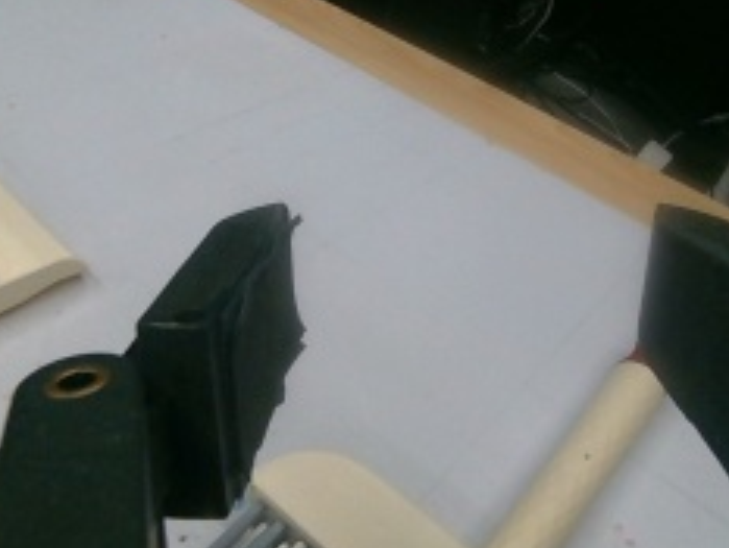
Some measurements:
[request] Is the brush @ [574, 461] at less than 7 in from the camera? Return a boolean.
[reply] false
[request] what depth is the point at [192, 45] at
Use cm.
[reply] 48.1 cm
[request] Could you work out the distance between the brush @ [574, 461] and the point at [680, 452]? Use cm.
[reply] 6.6 cm
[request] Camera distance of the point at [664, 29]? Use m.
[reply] 1.632 m
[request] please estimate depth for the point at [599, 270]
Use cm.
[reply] 35.6 cm
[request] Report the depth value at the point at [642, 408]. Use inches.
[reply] 10.5 in
